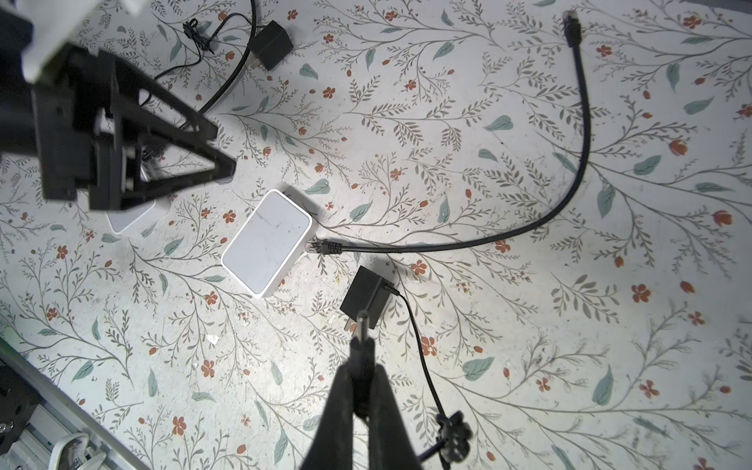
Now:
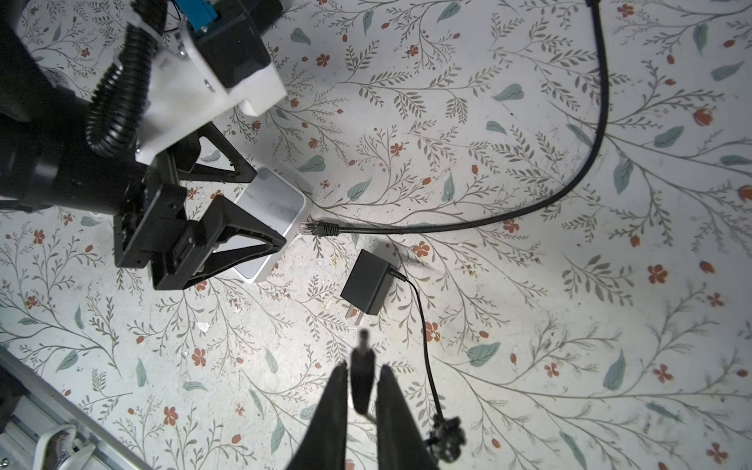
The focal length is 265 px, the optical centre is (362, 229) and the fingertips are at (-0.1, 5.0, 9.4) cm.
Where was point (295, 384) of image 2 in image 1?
[298, 396]
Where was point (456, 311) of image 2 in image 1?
[452, 327]
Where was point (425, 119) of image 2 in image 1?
[422, 146]
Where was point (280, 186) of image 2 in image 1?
[288, 207]
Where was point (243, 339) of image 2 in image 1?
[250, 352]
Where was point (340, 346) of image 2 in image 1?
[341, 359]
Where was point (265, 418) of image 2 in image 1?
[270, 429]
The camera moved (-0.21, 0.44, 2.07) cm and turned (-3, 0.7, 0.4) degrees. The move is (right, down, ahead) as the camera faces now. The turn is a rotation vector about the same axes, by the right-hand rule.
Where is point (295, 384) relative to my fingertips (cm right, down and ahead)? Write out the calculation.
In image 1: (298, 396)
Lens distortion: small
Without the rotation = (298, 396) rotated by (3, -0.7, -0.4) degrees = (298, 378)
Shift in y = 378 - 384 = -6 px, too small to triangulate
Estimated depth ~ 27.0 cm
Right of the camera ~ -6.9 cm
Down from the camera ~ 14.9 cm
From the fingertips = (right, down, depth) - fingertips = (-6.9, 14.9, 27.0) - (-0.1, 5.0, 9.4) = (-6.8, 9.9, 17.6) cm
Is that point where the fingertips would close? no
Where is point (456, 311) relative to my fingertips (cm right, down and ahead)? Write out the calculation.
In image 1: (452, 327)
Lens distortion: small
Without the rotation = (452, 327) rotated by (3, -0.7, -0.4) degrees = (447, 311)
Shift in x = 447 - 456 = -9 px, too small to triangulate
Estimated depth ~ 25.8 cm
Right of the camera ~ 9.2 cm
Down from the camera ~ 7.6 cm
From the fingertips = (right, down, depth) - fingertips = (9.2, 7.6, 25.8) - (-0.1, 5.0, 9.4) = (9.3, 2.6, 16.4) cm
Is that point where the fingertips would close? no
